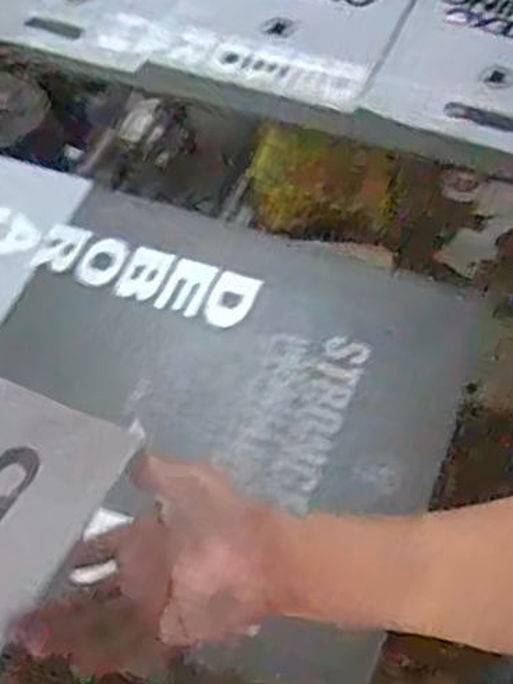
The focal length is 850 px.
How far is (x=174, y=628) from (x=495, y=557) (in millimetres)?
191

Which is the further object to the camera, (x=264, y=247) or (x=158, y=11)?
(x=158, y=11)

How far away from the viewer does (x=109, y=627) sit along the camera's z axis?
493 millimetres

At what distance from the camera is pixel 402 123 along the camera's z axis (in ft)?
2.857

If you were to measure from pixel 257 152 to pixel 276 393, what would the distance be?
1.083 feet

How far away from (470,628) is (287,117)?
0.591 metres

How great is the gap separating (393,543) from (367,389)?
0.757ft

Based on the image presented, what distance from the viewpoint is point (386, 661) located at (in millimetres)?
482

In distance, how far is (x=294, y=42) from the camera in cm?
94.8

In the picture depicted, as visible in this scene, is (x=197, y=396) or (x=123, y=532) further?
(x=197, y=396)

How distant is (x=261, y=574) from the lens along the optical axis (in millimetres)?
505

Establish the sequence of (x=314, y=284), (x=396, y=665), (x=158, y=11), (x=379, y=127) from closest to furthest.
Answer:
(x=396, y=665), (x=314, y=284), (x=379, y=127), (x=158, y=11)

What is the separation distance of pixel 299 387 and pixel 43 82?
56.7 cm

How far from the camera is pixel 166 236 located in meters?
0.811

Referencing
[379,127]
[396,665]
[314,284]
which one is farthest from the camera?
[379,127]

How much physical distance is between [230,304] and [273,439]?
14.1 cm

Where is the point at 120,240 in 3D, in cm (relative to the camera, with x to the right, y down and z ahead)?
(-12.9, -9.7, 82.0)

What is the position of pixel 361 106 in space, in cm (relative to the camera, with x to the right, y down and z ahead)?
(11.1, -24.6, 88.5)

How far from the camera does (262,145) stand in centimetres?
92.6

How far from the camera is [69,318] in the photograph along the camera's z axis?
0.768m

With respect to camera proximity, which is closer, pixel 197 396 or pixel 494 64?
pixel 197 396

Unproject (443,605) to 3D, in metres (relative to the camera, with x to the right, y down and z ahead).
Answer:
(0.108, 0.152, 0.480)

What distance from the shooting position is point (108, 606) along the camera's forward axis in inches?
19.60
